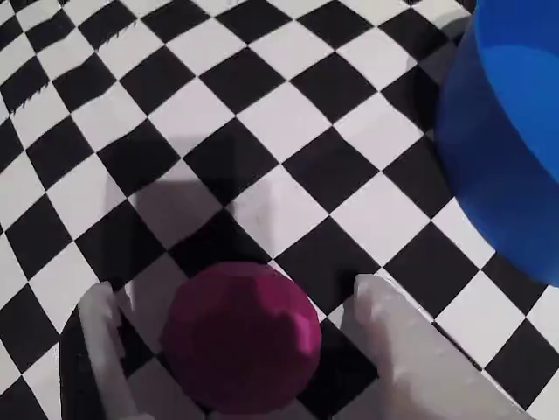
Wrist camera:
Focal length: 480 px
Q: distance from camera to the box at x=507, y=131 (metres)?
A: About 0.100 metres.
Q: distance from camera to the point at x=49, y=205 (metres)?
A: About 0.123 metres.
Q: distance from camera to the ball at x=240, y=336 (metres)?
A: About 0.084 metres.
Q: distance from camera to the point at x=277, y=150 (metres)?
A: About 0.135 metres.
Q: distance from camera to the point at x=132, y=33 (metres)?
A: About 0.150 metres.
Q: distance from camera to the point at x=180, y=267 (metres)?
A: About 0.120 metres.
